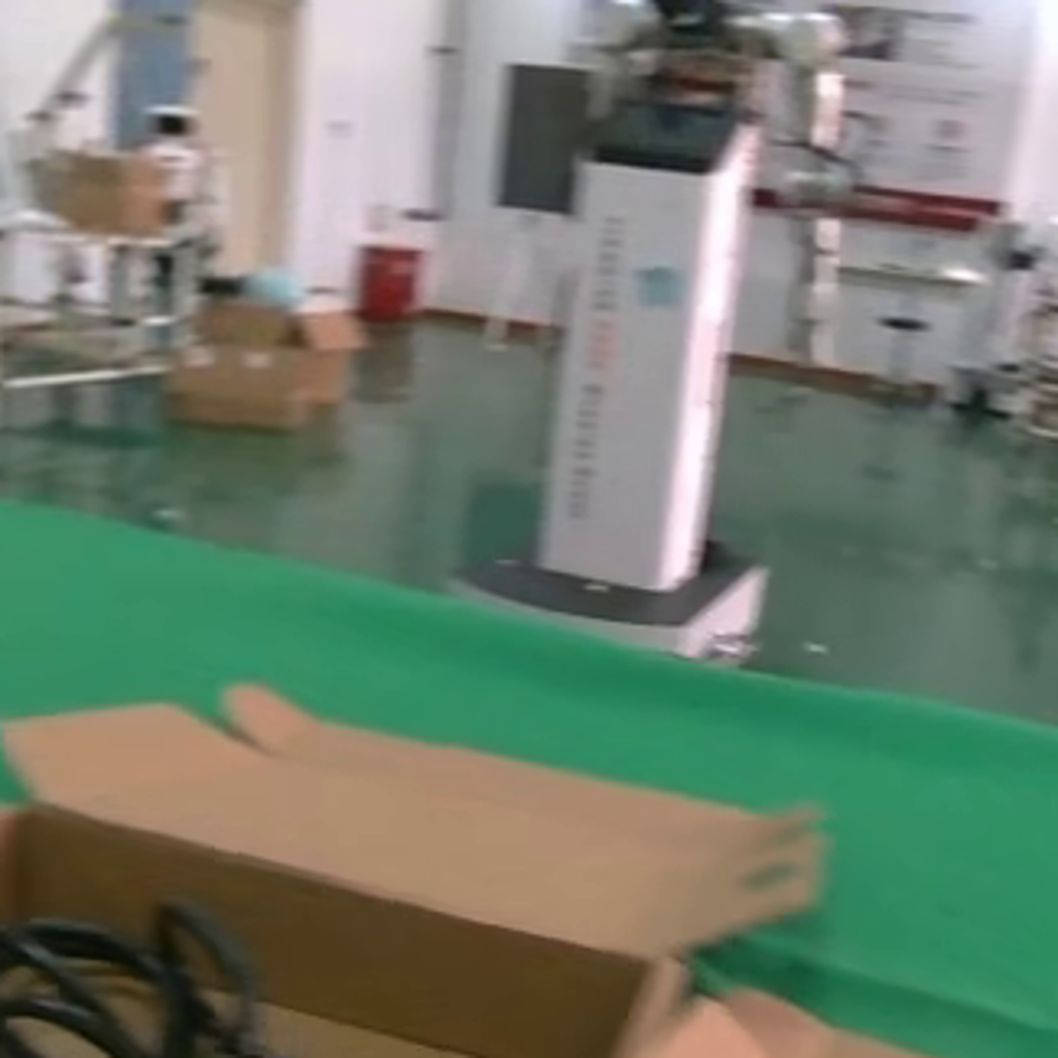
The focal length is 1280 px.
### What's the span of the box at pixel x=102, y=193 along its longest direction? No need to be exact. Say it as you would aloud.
Forty-six centimetres.

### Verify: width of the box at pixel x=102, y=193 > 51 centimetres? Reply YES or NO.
NO.

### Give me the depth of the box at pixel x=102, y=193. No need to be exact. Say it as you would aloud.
Four hundred ninety-three centimetres.

